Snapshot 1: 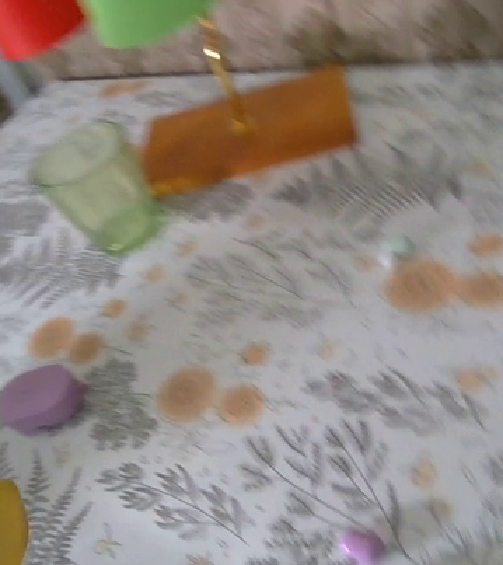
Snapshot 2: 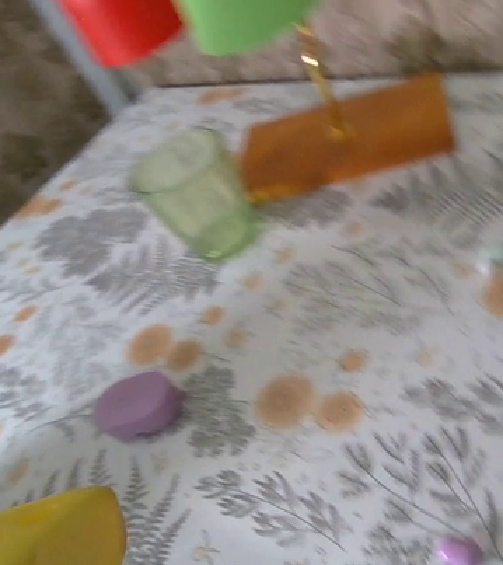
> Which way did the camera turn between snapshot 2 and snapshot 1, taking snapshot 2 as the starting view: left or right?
right
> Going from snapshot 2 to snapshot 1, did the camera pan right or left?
right
